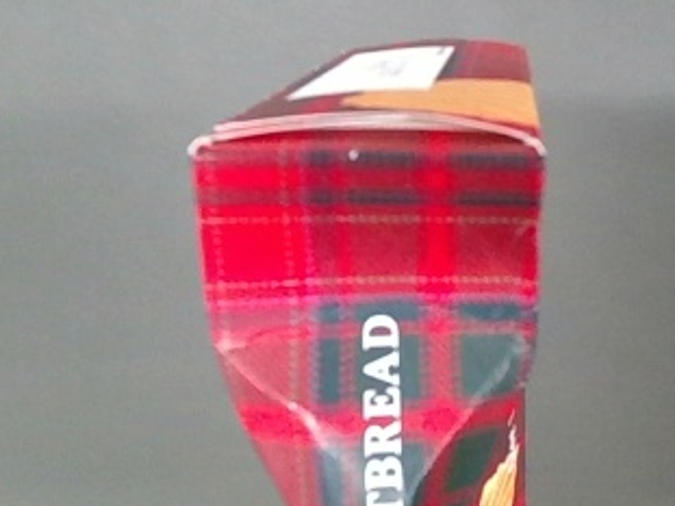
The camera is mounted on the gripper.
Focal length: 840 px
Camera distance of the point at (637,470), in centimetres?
About 51.9 centimetres

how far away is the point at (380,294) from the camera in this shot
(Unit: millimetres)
About 104 millimetres

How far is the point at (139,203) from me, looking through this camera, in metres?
About 0.529 metres

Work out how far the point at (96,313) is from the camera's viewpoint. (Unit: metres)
About 0.560 metres

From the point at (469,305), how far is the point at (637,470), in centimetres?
About 46.9 centimetres

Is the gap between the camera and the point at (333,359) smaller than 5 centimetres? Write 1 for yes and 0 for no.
0

